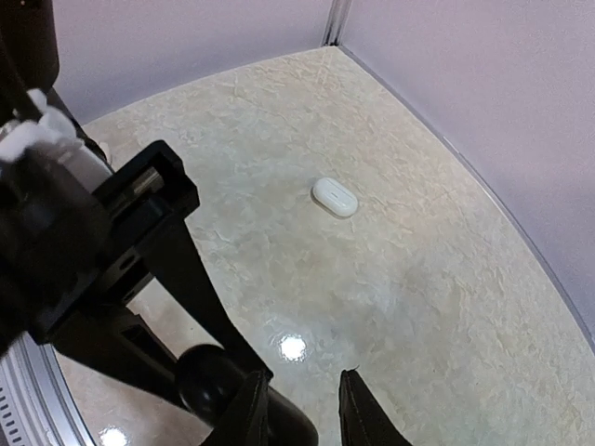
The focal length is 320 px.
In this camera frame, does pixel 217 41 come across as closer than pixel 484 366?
No

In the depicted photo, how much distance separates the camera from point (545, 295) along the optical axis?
0.430 m

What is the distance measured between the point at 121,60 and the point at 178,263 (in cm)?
51.9

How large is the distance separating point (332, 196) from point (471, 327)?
27.2cm

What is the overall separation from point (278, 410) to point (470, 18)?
594 mm

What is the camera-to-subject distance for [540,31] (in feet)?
1.044

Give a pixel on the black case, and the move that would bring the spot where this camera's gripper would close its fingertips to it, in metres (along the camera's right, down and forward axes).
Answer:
(205, 379), offset (-0.033, 0.001, 0.003)

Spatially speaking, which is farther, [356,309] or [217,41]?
[217,41]

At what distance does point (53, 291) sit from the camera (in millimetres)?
83

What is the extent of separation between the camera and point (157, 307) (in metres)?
0.336

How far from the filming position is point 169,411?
11.11 inches

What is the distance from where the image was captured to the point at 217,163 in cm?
44.5

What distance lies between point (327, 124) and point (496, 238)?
350mm

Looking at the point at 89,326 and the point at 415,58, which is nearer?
the point at 89,326

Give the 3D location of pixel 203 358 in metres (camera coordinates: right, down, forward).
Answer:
(-0.034, 0.048, 0.101)

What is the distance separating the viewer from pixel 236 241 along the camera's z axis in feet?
1.289

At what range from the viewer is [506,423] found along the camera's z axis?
12.56 inches

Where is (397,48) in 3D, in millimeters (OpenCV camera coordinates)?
(205, -359, 570)
